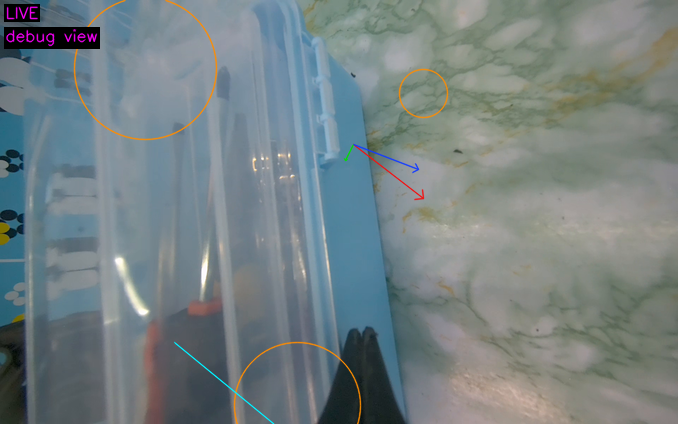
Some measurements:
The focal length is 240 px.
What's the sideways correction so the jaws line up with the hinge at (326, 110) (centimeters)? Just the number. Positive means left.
+1.1
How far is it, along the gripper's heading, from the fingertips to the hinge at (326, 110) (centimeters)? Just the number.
4.7
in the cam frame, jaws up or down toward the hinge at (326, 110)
up
